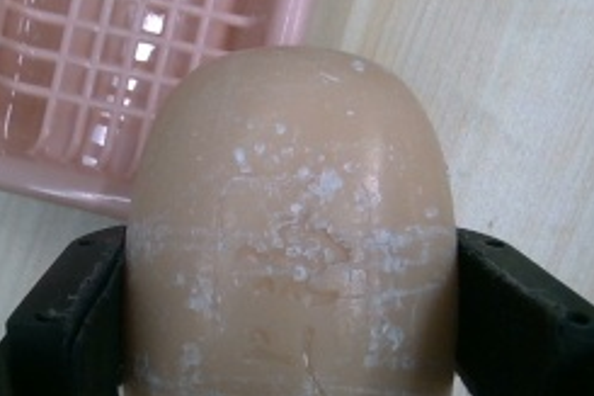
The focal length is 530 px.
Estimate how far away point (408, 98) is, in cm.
8.7
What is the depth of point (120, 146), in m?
0.14
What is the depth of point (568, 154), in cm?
14.8
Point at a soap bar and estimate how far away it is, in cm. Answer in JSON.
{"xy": [289, 331], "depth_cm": 7.4}
